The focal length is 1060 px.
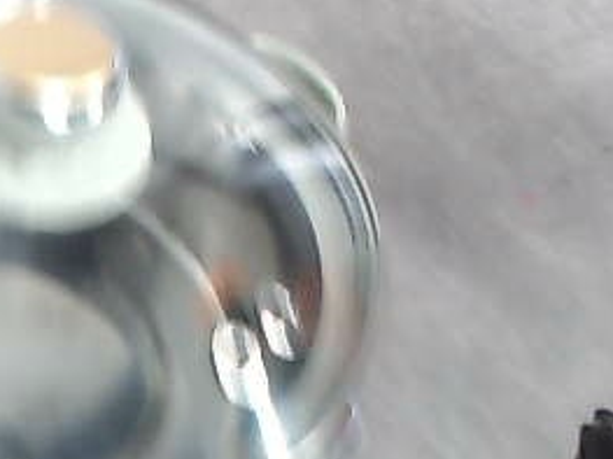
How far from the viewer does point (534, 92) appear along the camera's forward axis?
0.705 m

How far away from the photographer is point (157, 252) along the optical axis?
446mm

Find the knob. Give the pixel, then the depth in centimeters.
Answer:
(45, 73), 28.7 centimeters

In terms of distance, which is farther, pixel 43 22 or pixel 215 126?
pixel 215 126

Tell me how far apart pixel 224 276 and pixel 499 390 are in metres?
0.172

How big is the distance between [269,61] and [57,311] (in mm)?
141

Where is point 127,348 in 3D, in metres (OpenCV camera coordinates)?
(-0.076, 0.051, 0.444)

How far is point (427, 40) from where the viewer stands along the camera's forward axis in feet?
2.322

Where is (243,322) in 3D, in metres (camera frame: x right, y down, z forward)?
(-0.024, 0.035, 0.397)

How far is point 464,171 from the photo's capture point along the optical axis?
629mm

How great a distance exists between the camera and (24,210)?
0.295m

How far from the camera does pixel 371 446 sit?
0.478 m

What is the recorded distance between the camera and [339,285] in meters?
0.363

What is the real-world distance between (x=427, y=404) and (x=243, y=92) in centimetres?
18.4

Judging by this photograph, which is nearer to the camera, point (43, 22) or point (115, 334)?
point (43, 22)

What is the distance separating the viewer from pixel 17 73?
11.17 inches

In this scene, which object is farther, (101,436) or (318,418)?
(101,436)

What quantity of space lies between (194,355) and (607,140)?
14.70 inches
